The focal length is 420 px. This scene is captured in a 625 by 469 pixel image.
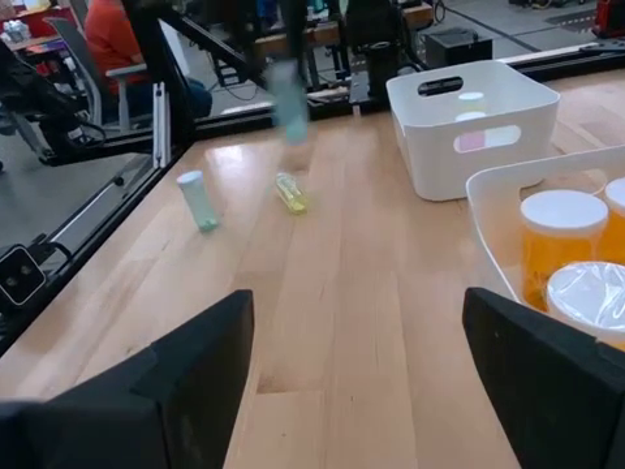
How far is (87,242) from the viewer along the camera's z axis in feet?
1.627

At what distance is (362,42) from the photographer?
0.635m

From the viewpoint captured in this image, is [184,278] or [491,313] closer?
[491,313]

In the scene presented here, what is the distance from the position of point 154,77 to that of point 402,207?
53.0cm

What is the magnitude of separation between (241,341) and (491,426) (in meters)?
0.180

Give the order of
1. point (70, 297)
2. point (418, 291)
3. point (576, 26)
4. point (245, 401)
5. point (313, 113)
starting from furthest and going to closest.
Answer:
point (576, 26), point (313, 113), point (70, 297), point (418, 291), point (245, 401)

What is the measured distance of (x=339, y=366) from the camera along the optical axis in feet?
0.886

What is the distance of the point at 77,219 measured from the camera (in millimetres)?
560

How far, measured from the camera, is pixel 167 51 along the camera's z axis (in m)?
0.711

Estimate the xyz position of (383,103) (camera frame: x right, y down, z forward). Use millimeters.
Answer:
(117, -214, 686)

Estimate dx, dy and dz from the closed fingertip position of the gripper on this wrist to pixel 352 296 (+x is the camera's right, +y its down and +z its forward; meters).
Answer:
(0.016, 0.029, 0.217)

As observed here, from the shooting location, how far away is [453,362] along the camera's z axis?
0.253 m

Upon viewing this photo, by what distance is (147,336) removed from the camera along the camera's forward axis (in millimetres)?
336

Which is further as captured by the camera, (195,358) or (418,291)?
(418,291)

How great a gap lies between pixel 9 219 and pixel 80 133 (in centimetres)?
261.1

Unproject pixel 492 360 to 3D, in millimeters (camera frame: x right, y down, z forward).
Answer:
(39, 27, 90)

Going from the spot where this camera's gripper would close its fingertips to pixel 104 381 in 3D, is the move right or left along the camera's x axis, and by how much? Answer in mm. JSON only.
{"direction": "left", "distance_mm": 45}

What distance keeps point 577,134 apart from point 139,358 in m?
0.537

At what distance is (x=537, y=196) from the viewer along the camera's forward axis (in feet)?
0.845

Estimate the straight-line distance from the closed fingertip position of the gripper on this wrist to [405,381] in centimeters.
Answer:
16.2

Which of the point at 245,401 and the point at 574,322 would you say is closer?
the point at 574,322

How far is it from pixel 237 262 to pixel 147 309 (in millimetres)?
87

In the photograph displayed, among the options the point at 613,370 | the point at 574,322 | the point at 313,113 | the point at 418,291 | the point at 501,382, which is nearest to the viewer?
the point at 613,370

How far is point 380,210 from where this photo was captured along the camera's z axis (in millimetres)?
426

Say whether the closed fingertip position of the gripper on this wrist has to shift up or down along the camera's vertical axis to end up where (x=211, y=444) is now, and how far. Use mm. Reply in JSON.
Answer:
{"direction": "down", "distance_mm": 20}

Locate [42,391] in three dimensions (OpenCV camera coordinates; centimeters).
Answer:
(-19.5, 11.4, 31.0)
